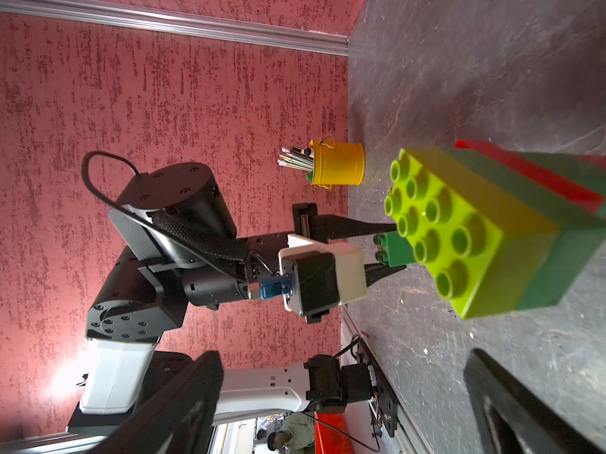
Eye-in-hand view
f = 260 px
what length is the lime brick seen at (481,240)
Measure in m.

0.061 m or so.

Which one is closer up, the yellow cup seen at (337,158) or the lime brick seen at (481,240)?

The lime brick is in front.

